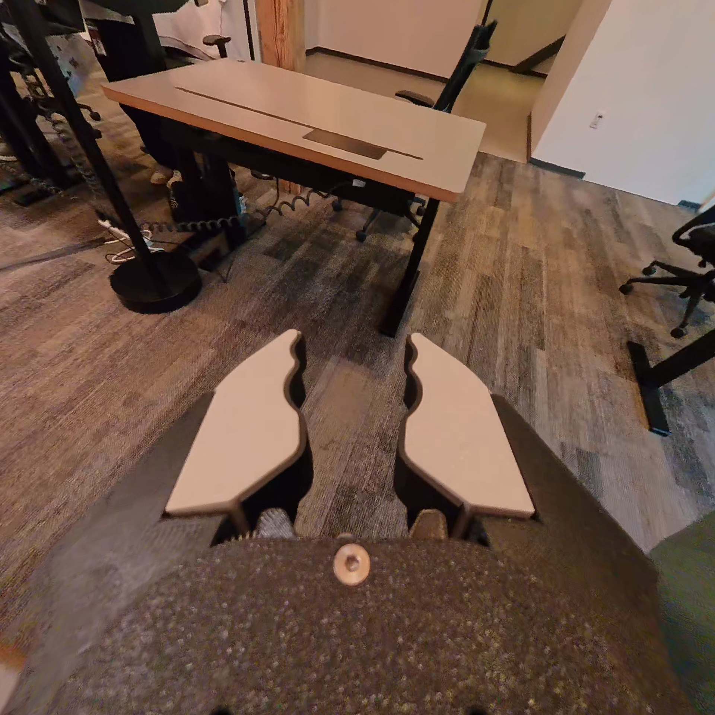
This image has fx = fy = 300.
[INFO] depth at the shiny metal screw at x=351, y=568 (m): 0.05
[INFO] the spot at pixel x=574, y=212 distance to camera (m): 2.64
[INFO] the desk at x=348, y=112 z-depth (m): 1.14
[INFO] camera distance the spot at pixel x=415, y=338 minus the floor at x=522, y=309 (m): -1.64
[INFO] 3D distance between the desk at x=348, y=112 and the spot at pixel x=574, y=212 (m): 2.48
